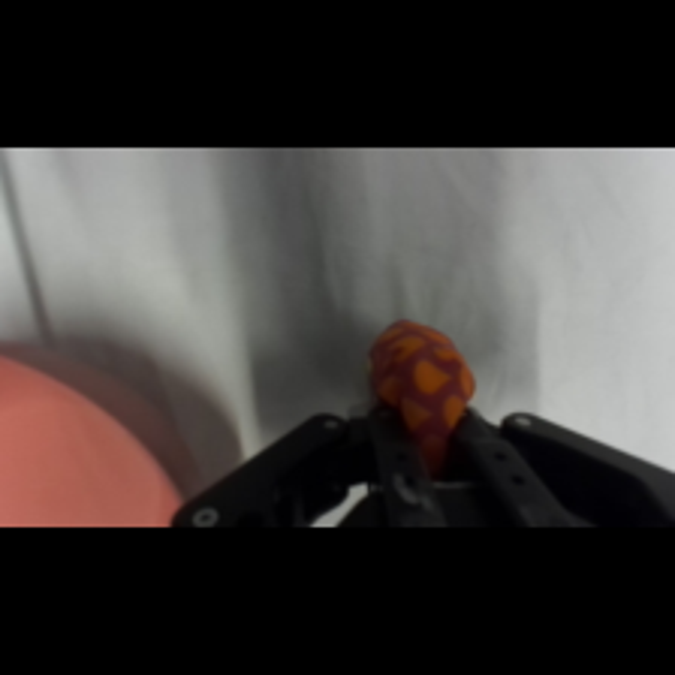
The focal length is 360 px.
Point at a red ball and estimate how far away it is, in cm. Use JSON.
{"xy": [423, 384], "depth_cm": 11.5}
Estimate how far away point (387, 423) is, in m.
0.110
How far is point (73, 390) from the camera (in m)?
0.104
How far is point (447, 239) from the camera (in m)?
0.160
